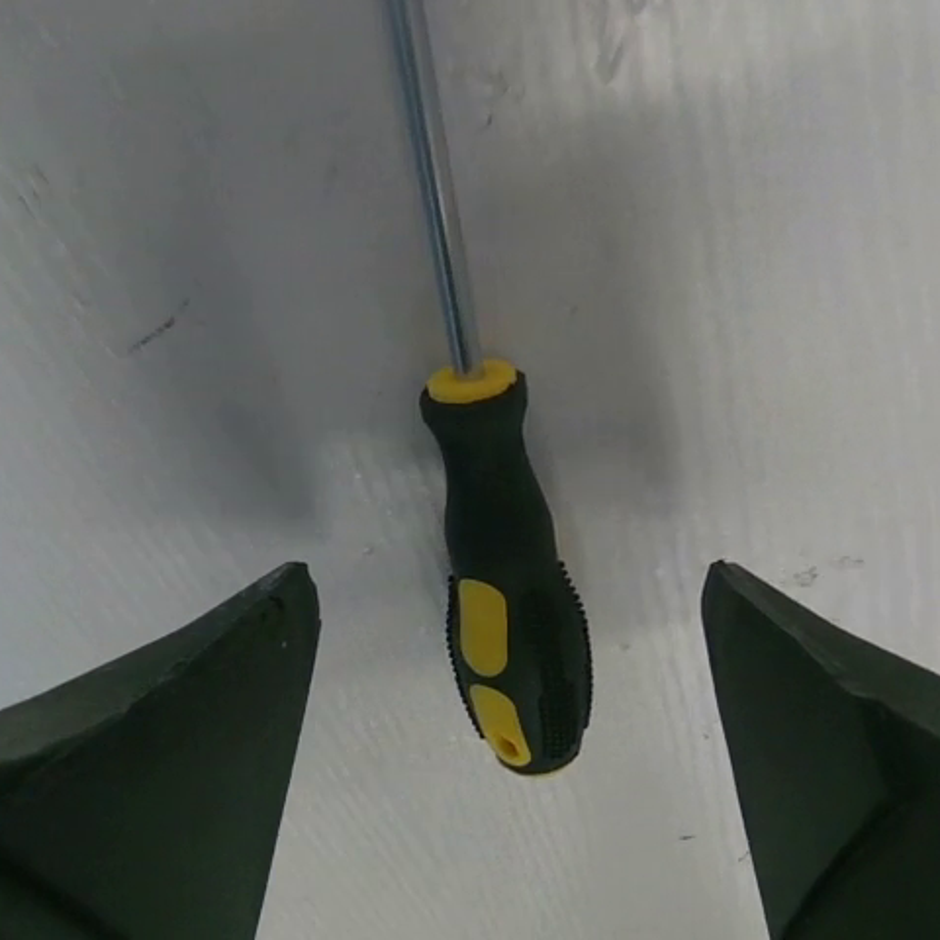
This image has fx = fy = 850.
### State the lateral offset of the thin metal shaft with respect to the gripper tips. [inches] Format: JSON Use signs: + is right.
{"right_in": -0.5}

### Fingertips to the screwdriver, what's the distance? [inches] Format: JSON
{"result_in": 0.6}

